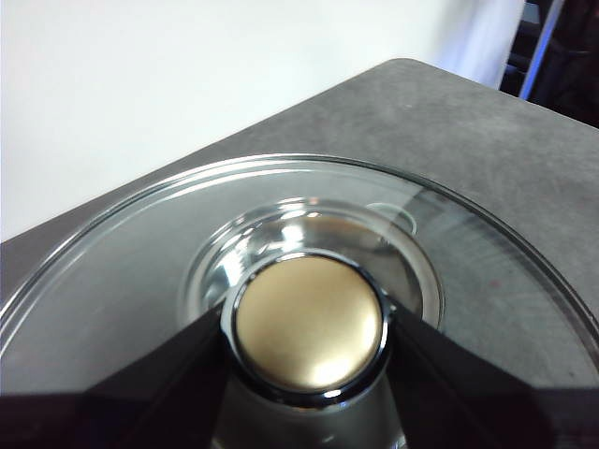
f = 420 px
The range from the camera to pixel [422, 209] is 19.9cm.
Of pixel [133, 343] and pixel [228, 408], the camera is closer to pixel [228, 408].
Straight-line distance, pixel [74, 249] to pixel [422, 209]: 15.4cm.
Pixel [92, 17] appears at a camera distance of 56.3cm.
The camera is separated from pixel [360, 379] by 9.2cm.
